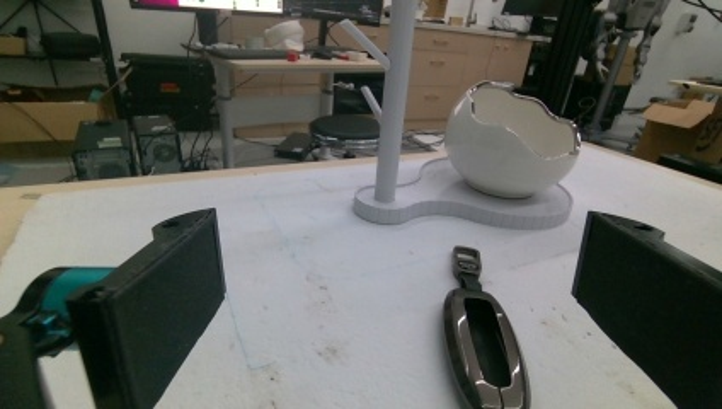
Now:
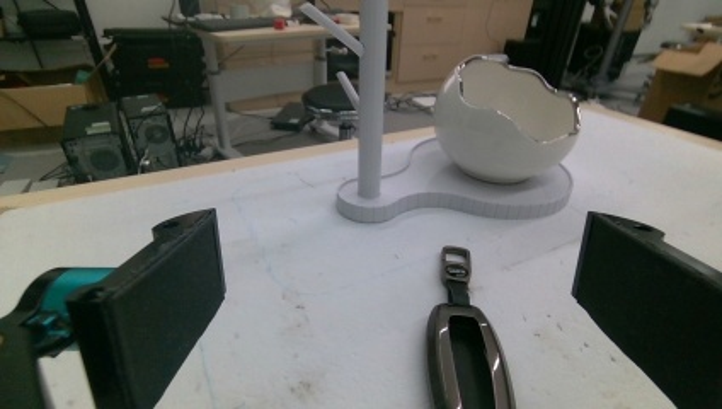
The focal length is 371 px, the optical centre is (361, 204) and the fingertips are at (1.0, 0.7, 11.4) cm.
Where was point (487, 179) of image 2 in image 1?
[494, 194]
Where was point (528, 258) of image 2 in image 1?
[533, 261]
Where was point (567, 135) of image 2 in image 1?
[568, 154]
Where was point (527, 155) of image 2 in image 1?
[531, 170]
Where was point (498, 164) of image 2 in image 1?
[504, 178]
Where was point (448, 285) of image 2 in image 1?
[461, 277]
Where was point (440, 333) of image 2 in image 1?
[456, 311]
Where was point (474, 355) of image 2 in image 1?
[486, 334]
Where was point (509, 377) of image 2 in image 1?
[521, 353]
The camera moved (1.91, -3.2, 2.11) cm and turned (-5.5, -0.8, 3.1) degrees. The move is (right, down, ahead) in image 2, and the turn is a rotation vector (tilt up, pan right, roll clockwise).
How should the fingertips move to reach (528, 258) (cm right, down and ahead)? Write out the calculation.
Same point in image 1: (533, 261)
Lens distortion: small
With the camera's turn undone = (533, 261) rotated by (5.5, 0.8, -3.1) degrees = (540, 216)
Parallax in y = 216 - 258 = -42 px
Pixels from centre = 216 - 204 = 12 px
Depth = (focal length * move down - pixels from centre * move ahead) / parallax = (371 * (-3.2) - 12 * 2.11) / (-42) = (-1187.2 - 25.32) / (-42) = -1212.52 / (-42) = 28.9 cm
Right of the camera = (x - centre x) * depth / focal length = (528 - 361) * 28.9 / 371 = 13.0 cm
Down from the camera = (y - centre y) * depth / focal length = (258 - 204) * 28.9 / 371 = 4.2 cm
From the fingertips = (right, down, depth) - fingertips = (13.0, 4.2, 28.9) - (1.0, 0.7, 11.4) = (12.0, 3.5, 17.5) cm
Between the fingers? no
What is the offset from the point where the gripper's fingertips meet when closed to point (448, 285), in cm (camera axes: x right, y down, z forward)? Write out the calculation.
Same point in image 1: (461, 277)
Lens distortion: small
With the camera's turn undone = (461, 277) rotated by (5.5, 0.8, -3.1) degrees = (468, 235)
Parallax in y = 235 - 285 = -50 px
Pixels from centre = 235 - 204 = 31 px
Depth = (focal length * move down - pixels from centre * move ahead) / parallax = (371 * (-3.2) - 31 * 2.11) / (-50) = (-1187.2 - 65.41) / (-50) = -1252.61 / (-50) = 25.1 cm
Right of the camera = (x - centre x) * depth / focal length = (448 - 361) * 25.1 / 371 = 5.9 cm
Down from the camera = (y - centre y) * depth / focal length = (285 - 204) * 25.1 / 371 = 5.5 cm
From the fingertips = (right, down, depth) - fingertips = (5.9, 5.5, 25.1) - (1.0, 0.7, 11.4) = (4.9, 4.8, 13.7) cm
Between the fingers? no
